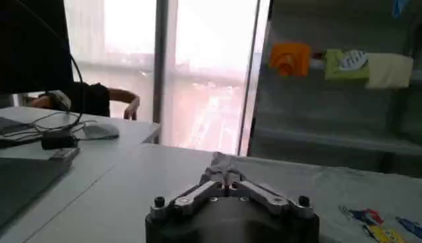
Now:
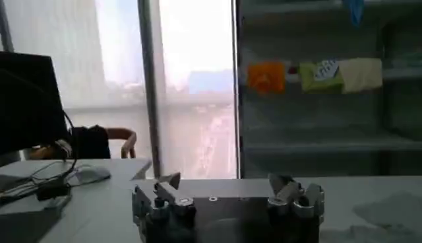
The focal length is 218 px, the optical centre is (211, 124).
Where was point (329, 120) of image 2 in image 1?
[339, 115]
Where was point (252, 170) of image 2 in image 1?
[256, 152]
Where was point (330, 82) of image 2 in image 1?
[355, 74]
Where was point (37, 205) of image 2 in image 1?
[42, 154]
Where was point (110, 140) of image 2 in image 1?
[111, 102]
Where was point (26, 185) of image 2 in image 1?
[28, 132]
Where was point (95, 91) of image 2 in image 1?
[101, 47]
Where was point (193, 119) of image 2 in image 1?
[200, 93]
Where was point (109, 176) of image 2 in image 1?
[117, 135]
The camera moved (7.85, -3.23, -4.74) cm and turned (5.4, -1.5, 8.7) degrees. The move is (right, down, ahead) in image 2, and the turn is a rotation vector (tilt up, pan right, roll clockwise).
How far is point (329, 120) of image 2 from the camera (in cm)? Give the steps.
Same point in image 1: (339, 115)
Lens distortion: small
Without the rotation = (339, 115) rotated by (-5.4, 1.5, -8.7) degrees = (345, 116)
Parallax in x = 345 - 329 = 16 px
Pixels from centre = 345 - 211 = 134 px
Depth = (focal length * move right - pixels from centre * move ahead) / parallax = (218 * 7.85 - 134 * (-4.74)) / 16 = (1711.3 - (-635.16)) / 16 = 2346.46 / 16 = 146.7 cm
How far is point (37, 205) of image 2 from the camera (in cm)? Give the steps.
Same point in image 1: (42, 154)
Lens distortion: small
Without the rotation = (42, 154) rotated by (-5.4, 1.5, -8.7) degrees = (55, 200)
Parallax in x = 55 - 37 = 18 px
Pixels from centre = 55 - 211 = -156 px
Depth = (focal length * move right - pixels from centre * move ahead) / parallax = (218 * 7.85 - (-156) * (-4.74)) / 18 = (1711.3 - 739.44) / 18 = 971.86 / 18 = 54.0 cm
